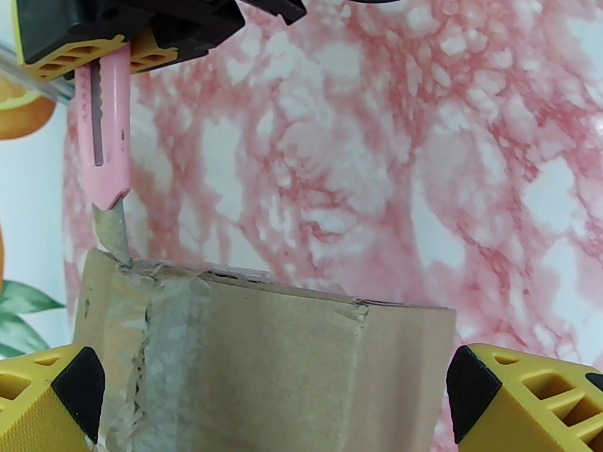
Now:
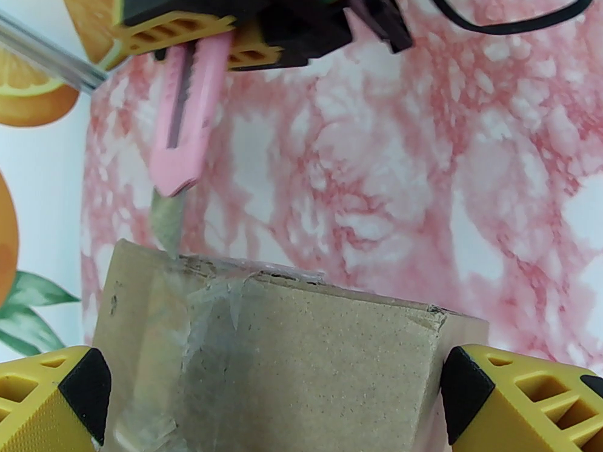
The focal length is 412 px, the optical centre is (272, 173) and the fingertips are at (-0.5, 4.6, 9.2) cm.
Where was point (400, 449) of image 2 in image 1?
[335, 432]
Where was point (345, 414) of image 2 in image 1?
[283, 399]
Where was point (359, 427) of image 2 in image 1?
[296, 411]
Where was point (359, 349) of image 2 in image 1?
[291, 340]
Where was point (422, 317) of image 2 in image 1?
[346, 309]
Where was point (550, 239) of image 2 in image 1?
[511, 224]
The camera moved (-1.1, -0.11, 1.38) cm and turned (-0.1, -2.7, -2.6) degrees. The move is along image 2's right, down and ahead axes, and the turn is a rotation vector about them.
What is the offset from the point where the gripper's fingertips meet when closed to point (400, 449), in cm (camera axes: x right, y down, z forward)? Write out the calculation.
In image 1: (335, 432)
Lens distortion: too large to triangulate
Estimated depth ≈ 7.7 cm
Right of the camera ≈ 3.1 cm
Down from the camera ≈ 6.7 cm
Offset = (right, down, depth) − fingertips = (3.1, 6.7, 7.7) − (-0.5, 4.6, 9.2) = (3.6, 2.1, -1.5) cm
Would the fingertips close on that exact spot? maybe
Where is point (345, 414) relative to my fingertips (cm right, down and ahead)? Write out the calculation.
In image 1: (283, 399)
Lens distortion: too large to triangulate
Estimated depth ≈ 8.9 cm
Right of the camera ≈ 1.8 cm
Down from the camera ≈ 6.1 cm
Offset = (right, down, depth) − fingertips = (1.8, 6.1, 8.9) − (-0.5, 4.6, 9.2) = (2.3, 1.5, -0.3) cm
Would the fingertips close on that exact spot? maybe
